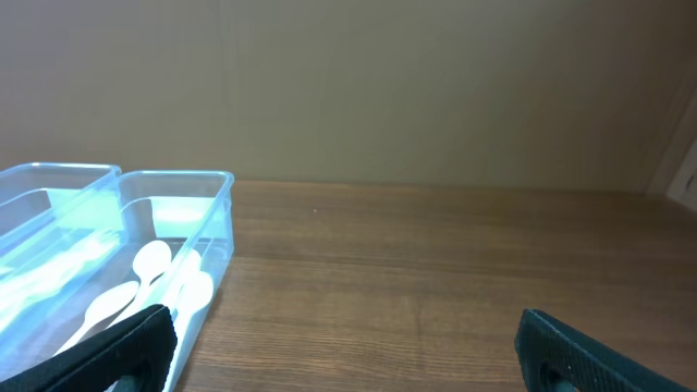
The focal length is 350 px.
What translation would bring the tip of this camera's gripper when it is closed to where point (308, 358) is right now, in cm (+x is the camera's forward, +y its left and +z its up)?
(20.5, 3.1, -10.5)

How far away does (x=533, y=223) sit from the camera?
0.518 m

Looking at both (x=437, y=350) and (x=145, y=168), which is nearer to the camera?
(x=437, y=350)

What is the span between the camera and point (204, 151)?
2.045 ft

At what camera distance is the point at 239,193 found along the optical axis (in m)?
0.588

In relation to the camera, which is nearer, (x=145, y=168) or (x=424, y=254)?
(x=424, y=254)

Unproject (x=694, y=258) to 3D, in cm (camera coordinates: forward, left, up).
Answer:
(44.8, -44.6, -8.2)

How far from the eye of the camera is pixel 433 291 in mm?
382

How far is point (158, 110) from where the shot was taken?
592 mm

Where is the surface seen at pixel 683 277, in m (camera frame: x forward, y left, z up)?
(0.415, -0.400, -0.098)

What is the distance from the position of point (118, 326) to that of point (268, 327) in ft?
0.891

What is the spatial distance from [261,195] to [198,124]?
0.544 ft

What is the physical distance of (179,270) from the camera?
0.867 feet

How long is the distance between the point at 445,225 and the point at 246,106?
36.9cm

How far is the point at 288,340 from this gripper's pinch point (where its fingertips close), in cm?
24.8

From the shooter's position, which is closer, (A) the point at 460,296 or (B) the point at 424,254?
(A) the point at 460,296

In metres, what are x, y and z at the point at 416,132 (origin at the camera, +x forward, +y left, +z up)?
(0.591, -0.119, 0.104)

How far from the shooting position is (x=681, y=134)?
570 millimetres

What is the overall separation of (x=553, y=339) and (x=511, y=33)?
0.552 m

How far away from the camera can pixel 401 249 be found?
452mm

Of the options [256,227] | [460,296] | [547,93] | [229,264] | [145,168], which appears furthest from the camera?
[145,168]

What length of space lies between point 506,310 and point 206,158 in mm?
526

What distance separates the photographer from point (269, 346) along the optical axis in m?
0.311

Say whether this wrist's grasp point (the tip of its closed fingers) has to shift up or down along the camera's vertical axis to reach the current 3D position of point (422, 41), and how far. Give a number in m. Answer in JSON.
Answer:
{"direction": "up", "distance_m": 0.263}

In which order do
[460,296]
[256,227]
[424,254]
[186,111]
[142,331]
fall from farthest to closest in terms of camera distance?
[186,111] → [256,227] → [424,254] → [460,296] → [142,331]

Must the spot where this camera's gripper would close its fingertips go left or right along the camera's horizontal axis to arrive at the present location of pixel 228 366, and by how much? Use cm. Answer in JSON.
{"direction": "left", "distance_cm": 9.7}

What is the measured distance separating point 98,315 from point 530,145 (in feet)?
2.094
